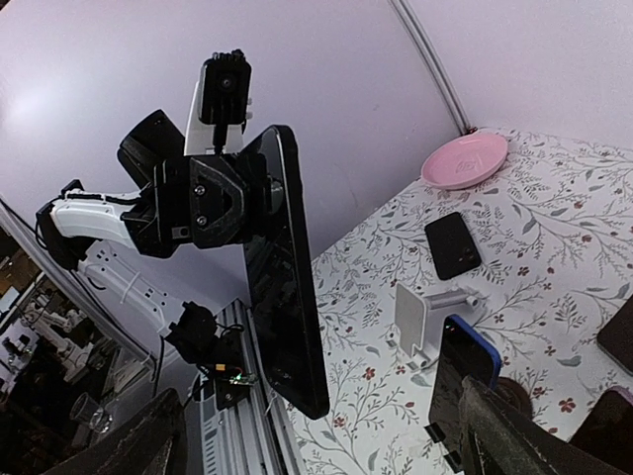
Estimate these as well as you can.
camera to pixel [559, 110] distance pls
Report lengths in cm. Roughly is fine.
50

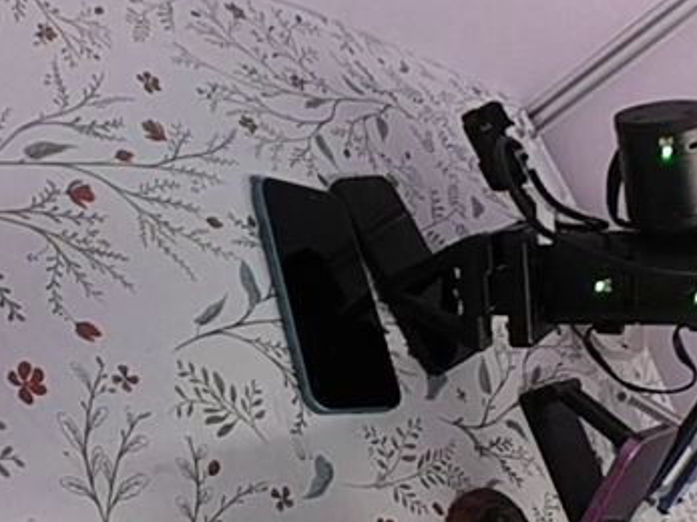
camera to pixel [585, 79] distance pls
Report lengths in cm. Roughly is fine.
86

